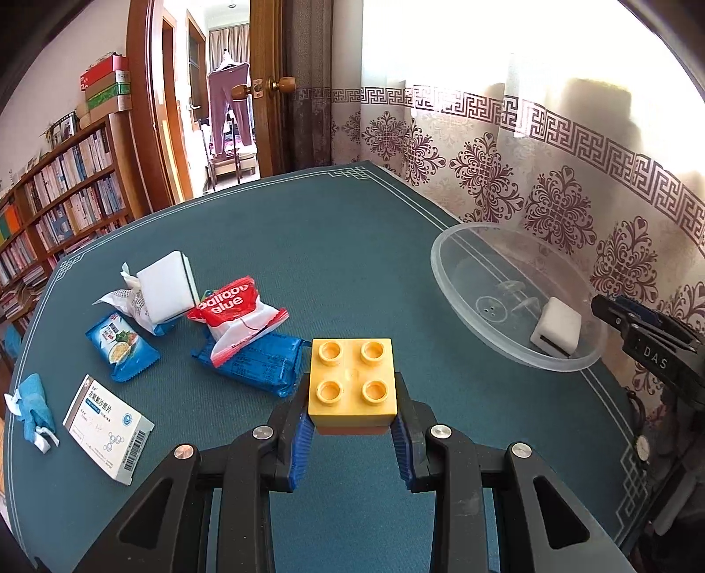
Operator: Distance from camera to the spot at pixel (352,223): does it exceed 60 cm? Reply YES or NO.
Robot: NO
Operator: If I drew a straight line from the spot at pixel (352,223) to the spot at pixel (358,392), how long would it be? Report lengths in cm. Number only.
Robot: 31.0
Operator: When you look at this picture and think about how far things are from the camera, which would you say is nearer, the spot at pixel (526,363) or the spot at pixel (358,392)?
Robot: spot at pixel (358,392)
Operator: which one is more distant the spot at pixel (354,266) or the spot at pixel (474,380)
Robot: spot at pixel (354,266)
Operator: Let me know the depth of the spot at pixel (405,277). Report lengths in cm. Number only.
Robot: 28.9
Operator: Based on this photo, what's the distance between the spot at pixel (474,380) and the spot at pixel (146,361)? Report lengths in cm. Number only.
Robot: 29.0
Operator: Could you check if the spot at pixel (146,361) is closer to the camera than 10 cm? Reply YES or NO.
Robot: NO
